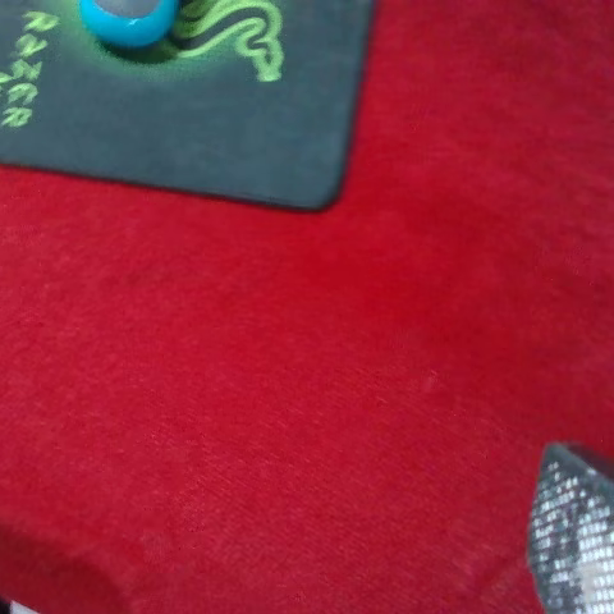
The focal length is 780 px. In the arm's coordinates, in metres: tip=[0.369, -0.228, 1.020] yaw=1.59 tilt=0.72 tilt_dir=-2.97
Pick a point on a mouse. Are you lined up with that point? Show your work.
Mouse: pixel (132, 24)
Where the gripper would land if lowered vertically: (266, 541)
Gap right in the picture ≈ -0.062 m
Gap up in the picture ≈ 0.267 m
Picture right, in the arm's axes = (cos(yaw), sin(yaw)) = (cos(1.59), sin(1.59)) = (-0.019, 1.000)
Picture up, in the arm's axes = (-sin(yaw), cos(yaw)) = (-1.000, -0.019)
Move = gap right × picture right + gap up × picture up = -0.062 × (-0.019, 1.000) + 0.267 × (-1.000, -0.019) = (-0.266, -0.067) m
Goal = tip + move = (0.369, -0.228) + (-0.266, -0.067) = (0.103, -0.295) m
Length of the move = √((-0.266)² + (-0.067)²) = 0.274 m
Lined up (within 0.02 m)? 0.274 ≥ 0.02, so no
